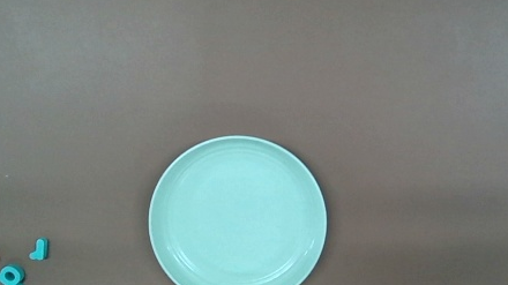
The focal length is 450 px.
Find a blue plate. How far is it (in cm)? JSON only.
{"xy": [238, 211], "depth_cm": 51.8}
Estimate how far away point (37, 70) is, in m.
0.497
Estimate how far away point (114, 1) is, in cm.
48.9
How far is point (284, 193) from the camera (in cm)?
51.6
